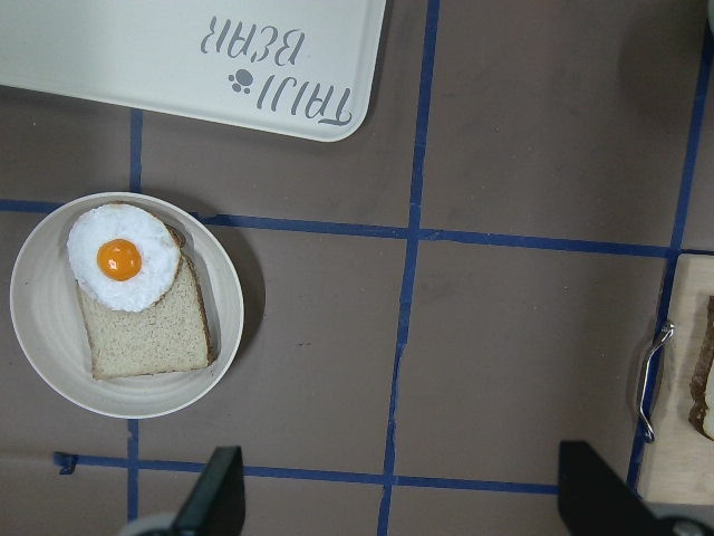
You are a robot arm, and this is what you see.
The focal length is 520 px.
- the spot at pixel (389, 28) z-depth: 433 millimetres.
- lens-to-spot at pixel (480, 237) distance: 463 millimetres.
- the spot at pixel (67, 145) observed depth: 446 millimetres.
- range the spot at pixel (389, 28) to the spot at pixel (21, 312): 397 millimetres.
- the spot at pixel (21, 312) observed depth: 447 millimetres.
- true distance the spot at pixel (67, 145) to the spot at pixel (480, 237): 368 millimetres.
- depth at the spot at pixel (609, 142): 450 millimetres.
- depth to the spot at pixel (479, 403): 489 millimetres.
